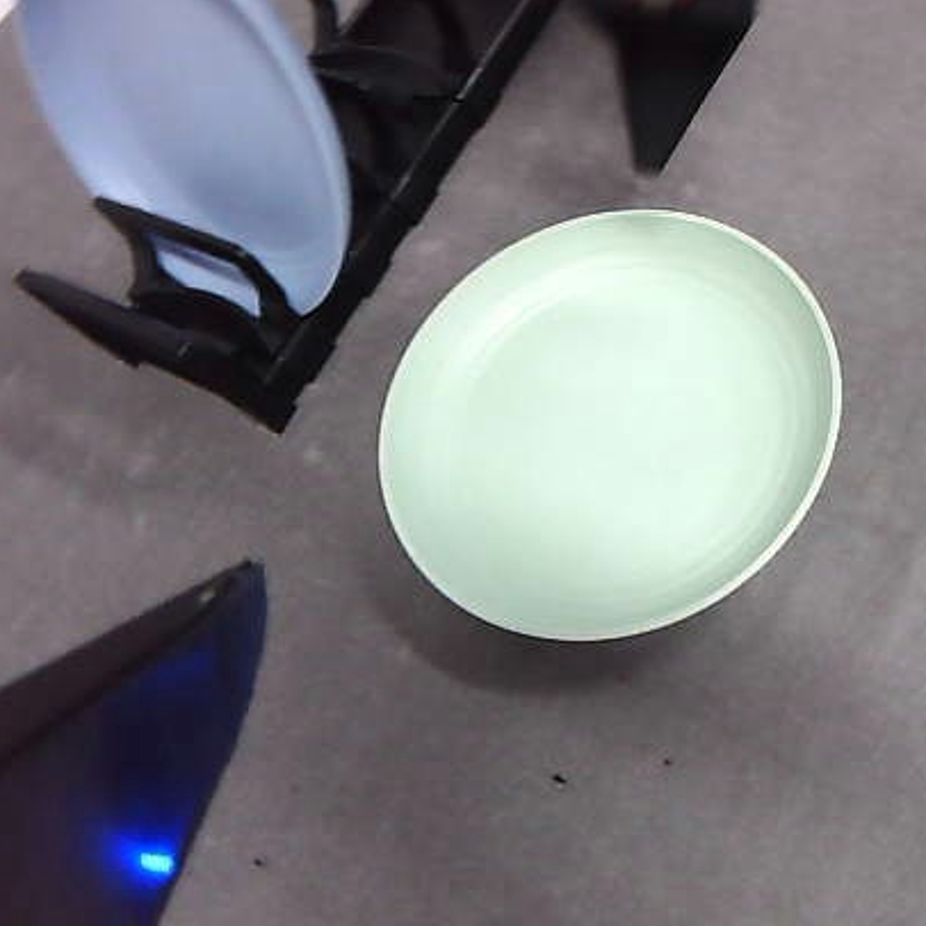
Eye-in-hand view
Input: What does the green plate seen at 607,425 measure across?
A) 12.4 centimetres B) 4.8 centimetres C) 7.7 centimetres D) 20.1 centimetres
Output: D
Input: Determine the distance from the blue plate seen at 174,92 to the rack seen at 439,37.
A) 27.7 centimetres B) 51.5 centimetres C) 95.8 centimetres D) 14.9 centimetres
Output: D
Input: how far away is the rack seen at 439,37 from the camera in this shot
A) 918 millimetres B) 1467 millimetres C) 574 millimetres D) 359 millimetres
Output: C
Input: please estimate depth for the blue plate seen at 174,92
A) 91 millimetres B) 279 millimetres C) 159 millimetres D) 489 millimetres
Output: D
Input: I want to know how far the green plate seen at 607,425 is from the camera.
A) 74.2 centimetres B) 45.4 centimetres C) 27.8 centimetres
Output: B
